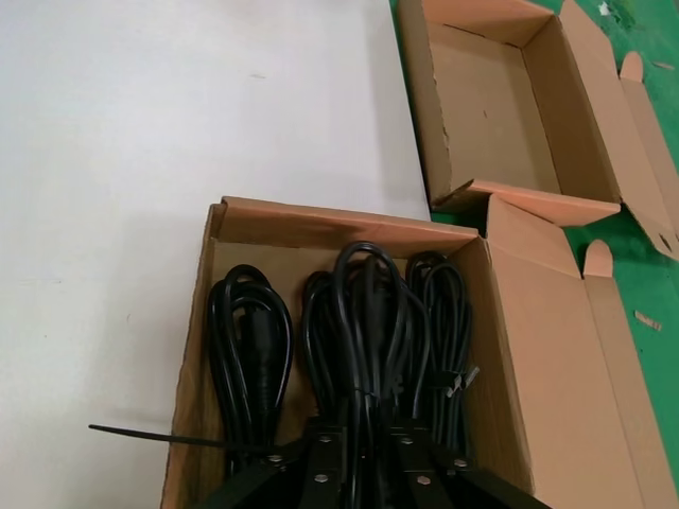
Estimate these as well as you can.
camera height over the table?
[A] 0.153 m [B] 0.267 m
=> B
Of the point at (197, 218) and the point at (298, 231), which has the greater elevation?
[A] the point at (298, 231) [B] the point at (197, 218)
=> A
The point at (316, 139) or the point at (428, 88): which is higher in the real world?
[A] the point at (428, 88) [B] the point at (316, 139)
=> A
